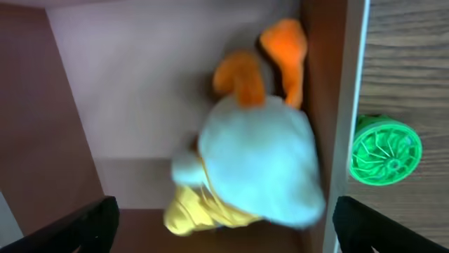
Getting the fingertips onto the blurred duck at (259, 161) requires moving 2 centimeters to the right, 0 centimeters up and 3 centimeters forward.
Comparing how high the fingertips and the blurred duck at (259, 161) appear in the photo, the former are lower.
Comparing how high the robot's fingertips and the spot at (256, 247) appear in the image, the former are higher.
